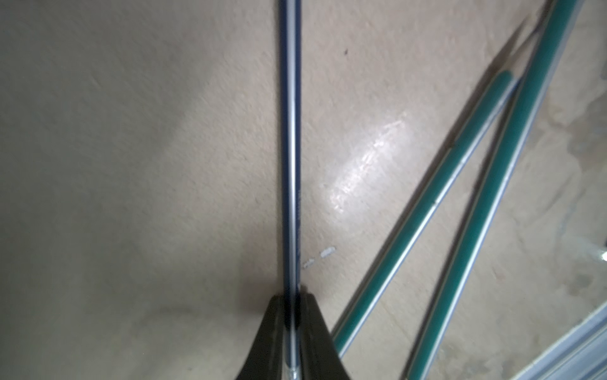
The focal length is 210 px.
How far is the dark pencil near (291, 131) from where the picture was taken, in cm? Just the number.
6.8
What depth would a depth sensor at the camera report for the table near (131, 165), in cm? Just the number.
6.5
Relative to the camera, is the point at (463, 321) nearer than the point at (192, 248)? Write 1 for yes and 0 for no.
0
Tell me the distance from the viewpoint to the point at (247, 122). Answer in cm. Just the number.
6.5
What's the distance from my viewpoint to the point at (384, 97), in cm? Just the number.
6.7
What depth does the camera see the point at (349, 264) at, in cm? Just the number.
8.1
